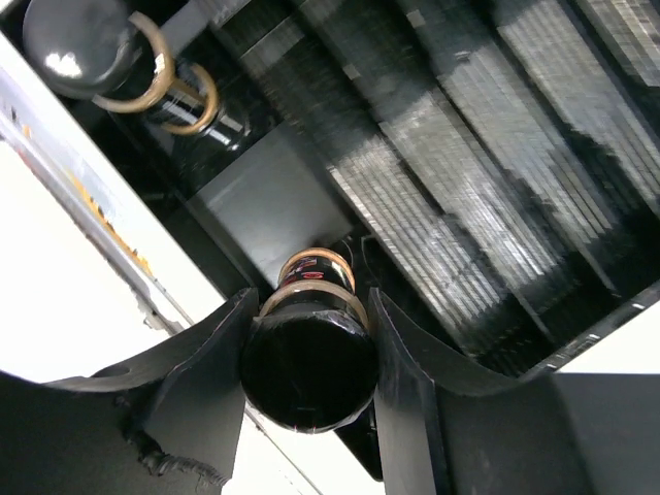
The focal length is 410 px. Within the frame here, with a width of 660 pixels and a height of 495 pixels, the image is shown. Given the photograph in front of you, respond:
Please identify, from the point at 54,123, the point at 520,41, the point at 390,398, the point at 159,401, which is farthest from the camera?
the point at 520,41

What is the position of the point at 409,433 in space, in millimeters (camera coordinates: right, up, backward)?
(14, -32, -72)

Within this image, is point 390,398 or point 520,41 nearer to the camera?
point 390,398

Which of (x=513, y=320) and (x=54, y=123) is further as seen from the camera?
(x=513, y=320)

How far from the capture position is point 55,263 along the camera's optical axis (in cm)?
27.0

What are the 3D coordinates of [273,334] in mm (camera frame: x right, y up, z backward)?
(-16, -23, -115)

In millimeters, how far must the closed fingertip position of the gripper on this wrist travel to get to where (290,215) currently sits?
115

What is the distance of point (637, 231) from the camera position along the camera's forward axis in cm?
23.0

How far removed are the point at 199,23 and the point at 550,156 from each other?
22.4cm

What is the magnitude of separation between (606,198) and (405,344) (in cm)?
21.2

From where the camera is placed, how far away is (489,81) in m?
0.23

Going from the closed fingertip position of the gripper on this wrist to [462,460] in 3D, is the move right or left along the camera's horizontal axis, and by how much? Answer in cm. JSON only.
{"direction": "right", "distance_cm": 2.4}

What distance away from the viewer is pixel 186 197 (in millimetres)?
255

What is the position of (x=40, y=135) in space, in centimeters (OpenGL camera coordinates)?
(-19.4, 7.9, -26.7)

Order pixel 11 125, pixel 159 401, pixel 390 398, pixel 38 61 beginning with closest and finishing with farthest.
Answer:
pixel 159 401 < pixel 390 398 < pixel 38 61 < pixel 11 125

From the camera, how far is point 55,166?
0.891 ft

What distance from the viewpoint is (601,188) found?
0.24 metres

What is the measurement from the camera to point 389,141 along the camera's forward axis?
241 millimetres

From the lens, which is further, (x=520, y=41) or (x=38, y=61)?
(x=520, y=41)

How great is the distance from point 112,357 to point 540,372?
26.7 cm

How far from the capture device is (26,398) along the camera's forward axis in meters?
0.04

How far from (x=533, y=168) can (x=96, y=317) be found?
29.7 centimetres

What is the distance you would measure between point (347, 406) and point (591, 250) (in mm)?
202

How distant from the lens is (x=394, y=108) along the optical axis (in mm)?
238

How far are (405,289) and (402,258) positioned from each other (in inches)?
0.88

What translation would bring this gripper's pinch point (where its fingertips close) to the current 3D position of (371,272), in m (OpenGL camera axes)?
(0.033, 0.004, -0.107)

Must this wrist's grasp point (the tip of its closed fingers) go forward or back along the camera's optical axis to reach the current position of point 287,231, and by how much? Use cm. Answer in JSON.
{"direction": "forward", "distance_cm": 10.7}
